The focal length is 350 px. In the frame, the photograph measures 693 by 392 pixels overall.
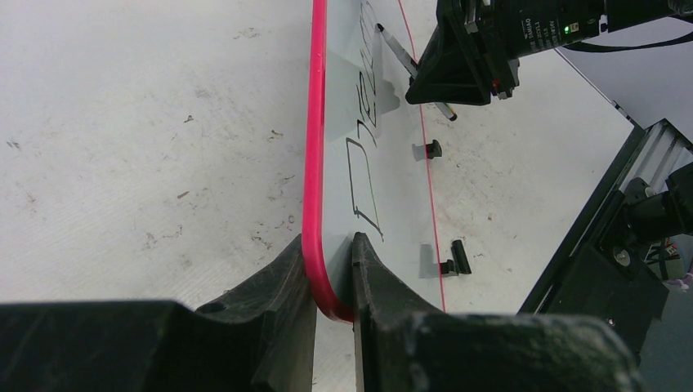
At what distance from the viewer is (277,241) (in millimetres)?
366

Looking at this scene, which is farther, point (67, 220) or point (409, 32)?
point (409, 32)

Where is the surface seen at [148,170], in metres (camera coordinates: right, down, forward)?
(-0.198, -0.031, 0.354)

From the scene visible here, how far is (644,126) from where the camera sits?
720mm

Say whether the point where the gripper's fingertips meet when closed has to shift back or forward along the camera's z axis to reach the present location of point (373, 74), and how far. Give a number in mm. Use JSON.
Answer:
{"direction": "forward", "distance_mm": 85}

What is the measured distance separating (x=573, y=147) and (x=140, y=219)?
634mm

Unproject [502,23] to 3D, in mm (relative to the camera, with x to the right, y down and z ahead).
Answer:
(106, -118, 233)

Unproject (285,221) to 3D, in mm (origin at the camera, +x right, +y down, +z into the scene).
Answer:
(-63, 22, 378)

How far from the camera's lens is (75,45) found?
1.259 ft

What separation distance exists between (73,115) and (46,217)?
0.110 m

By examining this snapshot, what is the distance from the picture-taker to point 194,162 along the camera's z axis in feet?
1.221

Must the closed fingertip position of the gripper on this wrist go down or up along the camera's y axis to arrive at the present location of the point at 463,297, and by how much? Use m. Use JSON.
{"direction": "down", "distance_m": 0.095}

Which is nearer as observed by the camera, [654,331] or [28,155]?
[28,155]

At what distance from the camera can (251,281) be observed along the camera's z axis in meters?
0.092

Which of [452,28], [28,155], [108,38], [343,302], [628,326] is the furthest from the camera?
[628,326]

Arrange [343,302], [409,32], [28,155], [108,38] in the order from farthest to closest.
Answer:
[409,32], [108,38], [28,155], [343,302]

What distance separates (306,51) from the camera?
1.587 feet

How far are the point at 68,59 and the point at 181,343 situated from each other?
47.1 cm

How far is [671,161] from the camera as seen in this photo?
656 millimetres

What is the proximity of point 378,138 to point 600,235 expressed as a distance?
46.8cm

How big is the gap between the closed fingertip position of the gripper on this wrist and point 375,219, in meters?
0.036

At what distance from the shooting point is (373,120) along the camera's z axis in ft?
0.687

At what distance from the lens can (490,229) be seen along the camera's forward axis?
0.460m

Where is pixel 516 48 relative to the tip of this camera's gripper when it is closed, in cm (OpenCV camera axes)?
(12.5, -12.3, 9.5)

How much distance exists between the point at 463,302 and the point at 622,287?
0.854 feet

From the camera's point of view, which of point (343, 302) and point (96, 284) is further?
point (96, 284)

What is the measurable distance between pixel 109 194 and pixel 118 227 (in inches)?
1.36
